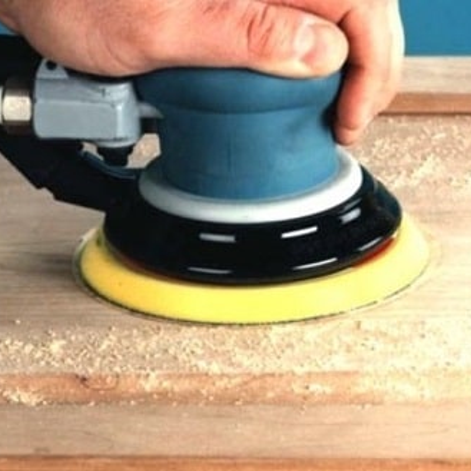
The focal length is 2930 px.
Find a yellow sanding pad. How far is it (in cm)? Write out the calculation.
Position in the image: (254, 298)
Edge pixels: (93, 289), (425, 266)
Size in the image = √((425 − 93)² + (289 − 266)²) = 333 px
Real size ≈ 14.2 cm
Distance = focal length × real size / size in the image = 2930 × 14.2 / 333 = 124.9 cm
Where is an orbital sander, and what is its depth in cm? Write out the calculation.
Position in the image: (249, 209)
Edge pixels: (115, 206), (415, 226)
Size in the image = √((415 − 115)² + (226 − 206)²) = 301 px
Real size ≈ 12.8 cm
Distance = focal length × real size / size in the image = 2930 × 12.8 / 301 = 124.6 cm
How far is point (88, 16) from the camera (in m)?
1.200
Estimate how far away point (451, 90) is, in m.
1.442
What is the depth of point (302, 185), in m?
1.254
